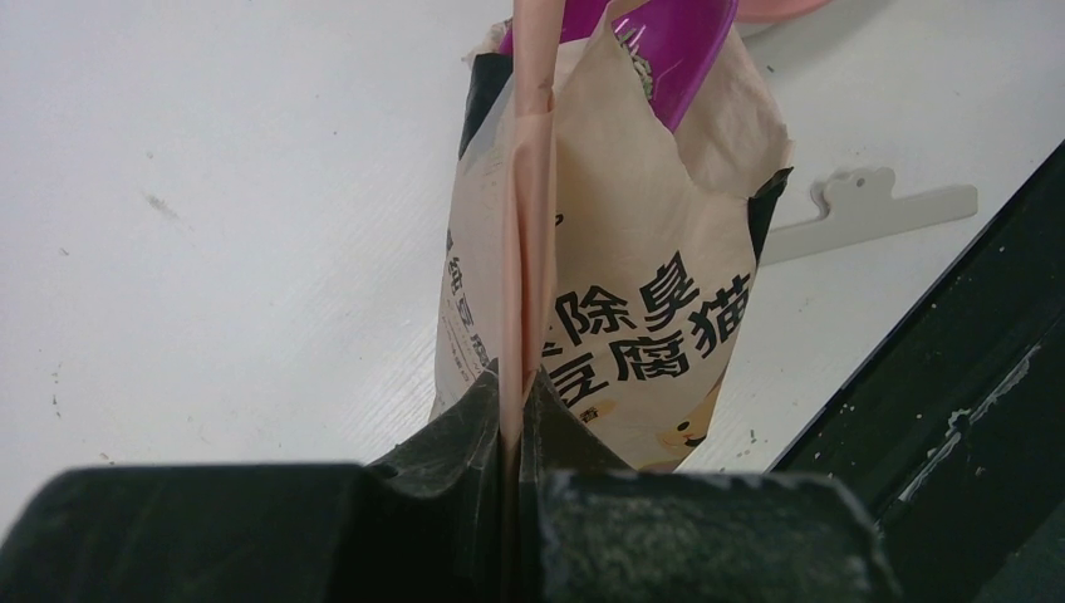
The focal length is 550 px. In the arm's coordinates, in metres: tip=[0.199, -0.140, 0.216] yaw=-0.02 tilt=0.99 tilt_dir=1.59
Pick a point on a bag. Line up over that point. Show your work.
Bag: pixel (612, 212)
Where the gripper would land: (553, 365)
Error right in the image ≈ 0.024 m
Error up in the image ≈ 0.042 m
Image right, in the arm's axes = (cos(yaw), sin(yaw)) = (cos(-0.02), sin(-0.02)) = (1.000, -0.020)
Image up, in the arm's axes = (-sin(yaw), cos(yaw)) = (0.020, 1.000)
Move = error right × image right + error up × image up = 0.024 × (1.000, -0.020) + 0.042 × (0.020, 1.000) = (0.025, 0.042) m
Target = tip + move = (0.199, -0.140) + (0.025, 0.042) = (0.224, -0.098) m
Length of the move = √(0.025² + 0.042²) = 0.049 m
Already lined up (within 0.02 m)? 0.049 ≥ 0.02, so no
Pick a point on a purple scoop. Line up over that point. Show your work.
Purple scoop: pixel (671, 32)
Where the gripper would land: (553, 365)
Error right in the image ≈ 0.043 m
Error up in the image ≈ 0.099 m
Image right, in the arm's axes = (cos(yaw), sin(yaw)) = (cos(-0.02), sin(-0.02)) = (1.000, -0.020)
Image up, in the arm's axes = (-sin(yaw), cos(yaw)) = (0.020, 1.000)
Move = error right × image right + error up × image up = 0.043 × (1.000, -0.020) + 0.099 × (0.020, 1.000) = (0.045, 0.098) m
Target = tip + move = (0.199, -0.140) + (0.045, 0.098) = (0.244, -0.042) m
Length of the move = √(0.045² + 0.098²) = 0.108 m
Already lined up (within 0.02 m)? 0.108 ≥ 0.02, so no
